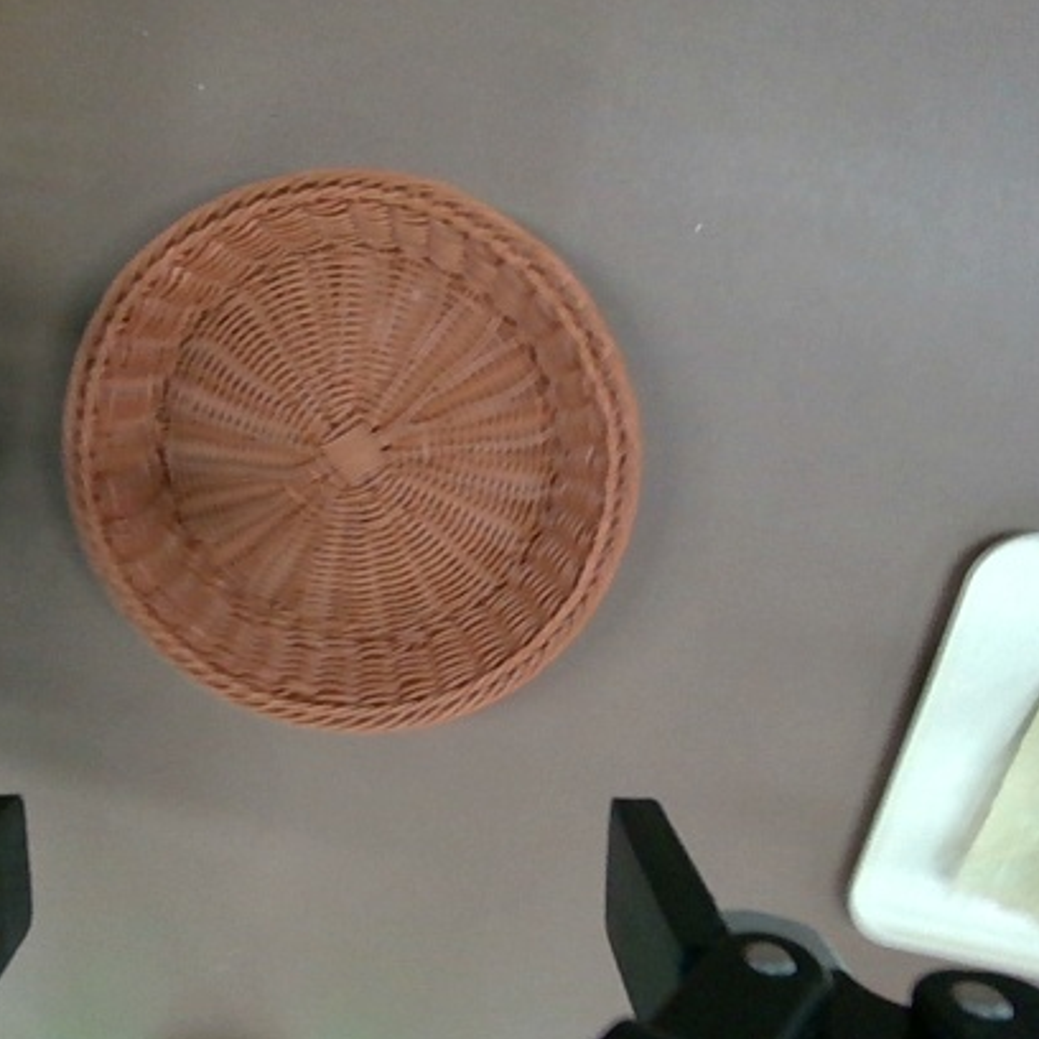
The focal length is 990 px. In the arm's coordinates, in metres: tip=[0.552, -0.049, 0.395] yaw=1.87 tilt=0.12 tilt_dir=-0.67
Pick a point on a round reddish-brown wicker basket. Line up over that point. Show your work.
Round reddish-brown wicker basket: pixel (350, 446)
Spot straight below the gripper: (441, 430)
Error right in the picture ≈ -0.050 m
Error up in the picture ≈ -0.010 m
Picture right, in the arm's axes = (cos(yaw), sin(yaw)) = (cos(1.87), sin(1.87)) = (-0.295, 0.956)
Picture up, in the arm's axes = (-sin(yaw), cos(yaw)) = (-0.956, -0.295)
Move = error right × picture right + error up × picture up = -0.050 × (-0.295, 0.956) + (-0.010) × (-0.956, -0.295) = (0.024, -0.045) m
Target = tip + move = (0.552, -0.049) + (0.024, -0.045) = (0.576, -0.094) m
Length of the move = √(0.024² + (-0.045)²) = 0.051 m
Lined up before the move (within 0.02 m)? 0.051 ≥ 0.02, so no
